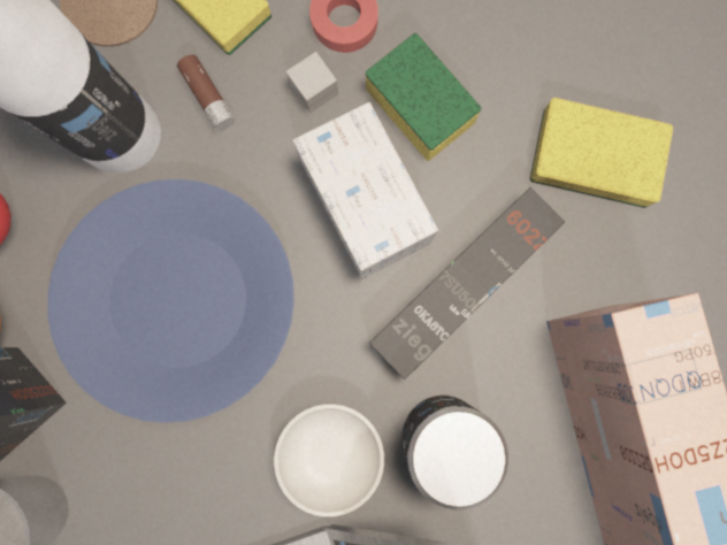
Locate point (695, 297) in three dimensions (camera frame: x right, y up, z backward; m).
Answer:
(0.223, -0.017, -0.416)

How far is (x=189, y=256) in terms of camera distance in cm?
58.5

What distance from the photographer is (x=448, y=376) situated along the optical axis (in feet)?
1.88

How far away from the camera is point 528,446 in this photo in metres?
0.57

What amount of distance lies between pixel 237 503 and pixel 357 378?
0.493 ft

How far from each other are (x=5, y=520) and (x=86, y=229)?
26.0 cm

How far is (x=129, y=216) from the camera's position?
57.9 cm

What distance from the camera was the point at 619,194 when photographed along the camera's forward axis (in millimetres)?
565

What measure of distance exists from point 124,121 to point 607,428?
0.45 meters

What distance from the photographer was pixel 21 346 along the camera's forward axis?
0.58m

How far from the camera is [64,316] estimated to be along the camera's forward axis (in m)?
0.57

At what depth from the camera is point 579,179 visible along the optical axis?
1.841ft

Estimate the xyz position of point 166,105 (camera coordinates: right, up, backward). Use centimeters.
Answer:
(-18.4, 15.7, -60.4)

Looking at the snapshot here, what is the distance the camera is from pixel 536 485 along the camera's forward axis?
562 mm

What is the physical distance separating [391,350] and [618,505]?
0.22 meters

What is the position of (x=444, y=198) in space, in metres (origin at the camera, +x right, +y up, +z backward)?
(0.076, 0.069, -0.591)
